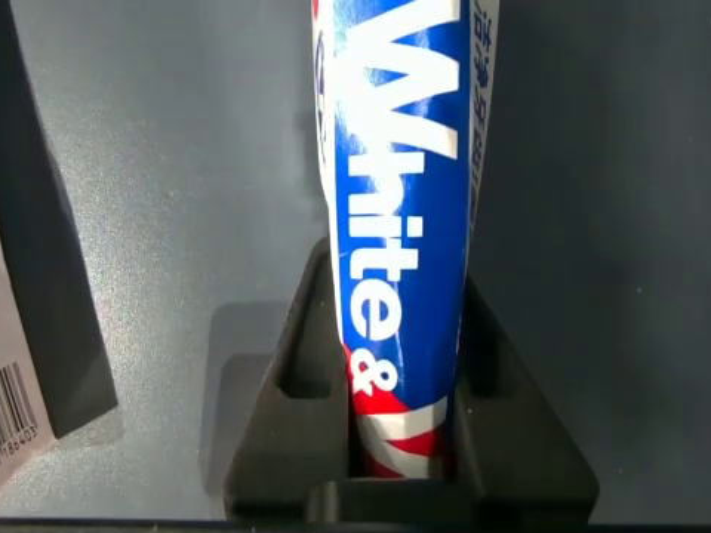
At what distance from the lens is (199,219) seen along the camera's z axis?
0.133 metres

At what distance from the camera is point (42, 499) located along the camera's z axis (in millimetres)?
123

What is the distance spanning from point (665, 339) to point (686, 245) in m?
0.033

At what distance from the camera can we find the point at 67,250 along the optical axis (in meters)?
0.126

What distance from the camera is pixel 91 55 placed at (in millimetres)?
131

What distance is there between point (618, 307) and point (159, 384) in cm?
14.6

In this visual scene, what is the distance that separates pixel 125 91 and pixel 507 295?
12.9cm

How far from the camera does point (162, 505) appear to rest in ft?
0.422

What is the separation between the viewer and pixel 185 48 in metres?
0.134

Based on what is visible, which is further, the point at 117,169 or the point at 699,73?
the point at 699,73

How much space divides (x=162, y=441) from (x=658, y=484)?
163 mm

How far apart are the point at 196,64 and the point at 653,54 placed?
0.492 ft

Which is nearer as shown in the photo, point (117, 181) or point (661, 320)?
point (117, 181)

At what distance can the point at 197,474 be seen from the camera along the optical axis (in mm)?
131

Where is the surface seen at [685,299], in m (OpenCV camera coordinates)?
(0.113, 0.012, 0.168)

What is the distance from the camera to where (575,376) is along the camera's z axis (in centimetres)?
16.0

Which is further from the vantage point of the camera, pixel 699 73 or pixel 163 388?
pixel 699 73

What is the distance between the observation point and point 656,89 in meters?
0.164

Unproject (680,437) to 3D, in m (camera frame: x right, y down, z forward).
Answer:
(0.112, 0.059, 0.168)

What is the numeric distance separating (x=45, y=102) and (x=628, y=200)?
0.592ft

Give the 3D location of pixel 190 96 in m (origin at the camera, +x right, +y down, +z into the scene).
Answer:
(-0.046, -0.047, 0.134)
